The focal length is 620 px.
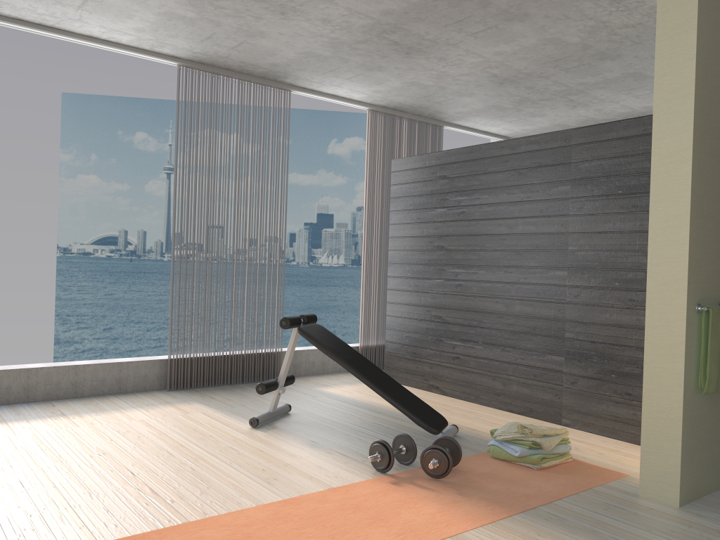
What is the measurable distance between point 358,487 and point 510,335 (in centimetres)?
221

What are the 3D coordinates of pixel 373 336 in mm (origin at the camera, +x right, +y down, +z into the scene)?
(144, 699, 6563)

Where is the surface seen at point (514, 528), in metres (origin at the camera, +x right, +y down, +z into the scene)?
(0.66, 1.11, 2.67)

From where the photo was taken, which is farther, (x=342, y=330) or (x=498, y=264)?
(x=342, y=330)

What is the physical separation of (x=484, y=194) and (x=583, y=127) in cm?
98

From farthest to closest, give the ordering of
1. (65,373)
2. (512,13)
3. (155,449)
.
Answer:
1. (65,373)
2. (512,13)
3. (155,449)

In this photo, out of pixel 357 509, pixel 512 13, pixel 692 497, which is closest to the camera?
pixel 357 509

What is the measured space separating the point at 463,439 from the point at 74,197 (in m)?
33.7

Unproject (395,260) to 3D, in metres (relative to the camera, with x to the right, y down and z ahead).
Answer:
(0.34, -0.09, 5.97)

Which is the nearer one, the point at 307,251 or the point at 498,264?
the point at 498,264

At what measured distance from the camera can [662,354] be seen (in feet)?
10.0

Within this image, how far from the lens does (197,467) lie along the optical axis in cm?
331

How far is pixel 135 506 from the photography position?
109 inches

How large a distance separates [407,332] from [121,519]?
3.52 meters

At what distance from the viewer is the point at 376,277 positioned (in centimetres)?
656

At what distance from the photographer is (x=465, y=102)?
244 inches

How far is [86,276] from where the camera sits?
33445mm

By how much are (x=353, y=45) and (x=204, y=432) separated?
298cm

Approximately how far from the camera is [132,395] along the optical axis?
16.4 ft

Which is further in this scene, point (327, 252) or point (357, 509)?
point (327, 252)

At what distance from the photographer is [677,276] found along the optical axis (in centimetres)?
301

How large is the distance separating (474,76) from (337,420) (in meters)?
3.12

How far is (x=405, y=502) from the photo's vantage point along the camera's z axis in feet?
9.58
